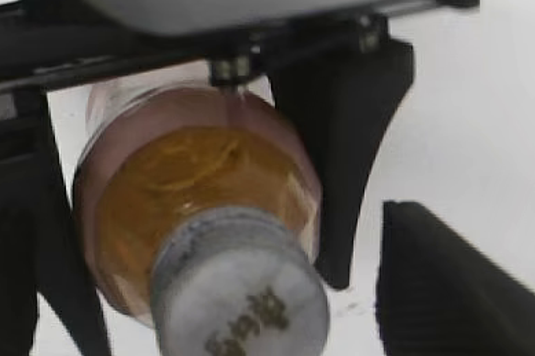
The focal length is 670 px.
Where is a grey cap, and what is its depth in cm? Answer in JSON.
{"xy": [238, 296], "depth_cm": 10.8}
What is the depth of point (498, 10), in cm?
34.6
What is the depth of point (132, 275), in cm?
14.1
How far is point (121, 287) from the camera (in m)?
0.144
